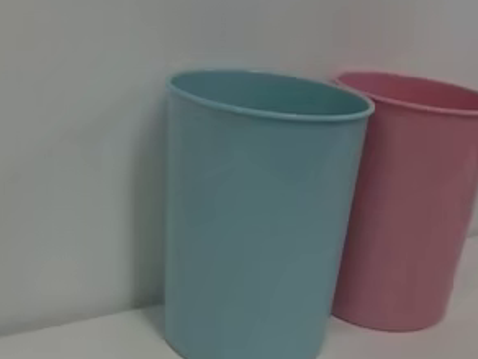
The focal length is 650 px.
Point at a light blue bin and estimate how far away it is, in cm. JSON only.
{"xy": [257, 197], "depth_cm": 45.5}
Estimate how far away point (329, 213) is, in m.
0.491
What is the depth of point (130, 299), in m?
0.592
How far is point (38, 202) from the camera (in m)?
0.510
